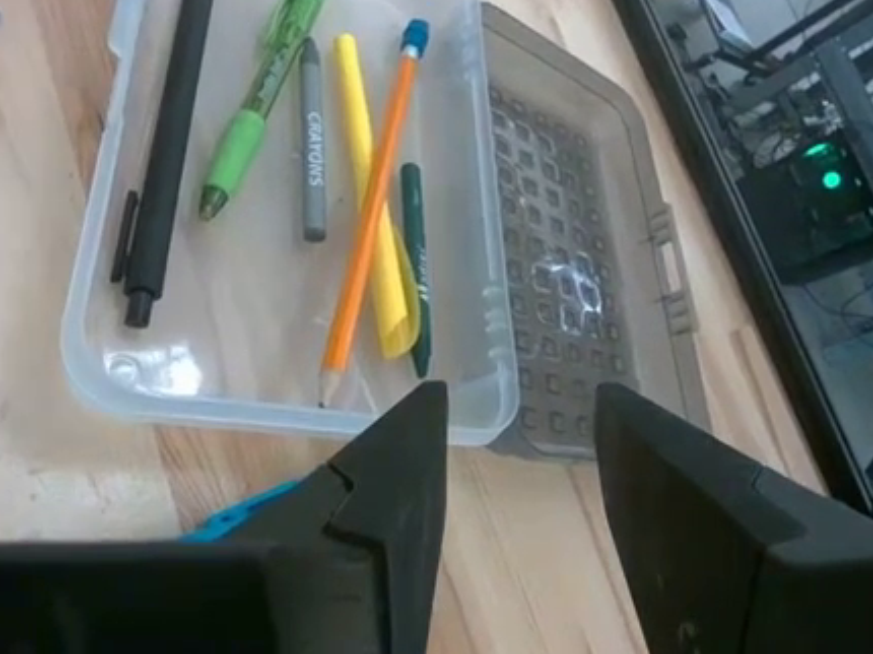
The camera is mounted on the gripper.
**Compared with the black pen near [141, 258], which side edge of the frame is the grey pen near [311, 76] closer to, right or left?
A) right
B) left**
A

**If a tool must reach the grey pen near [311, 76] from the side not facing the black pen near [141, 258], is that right or left, from the camera's view?
A) left
B) right**
B

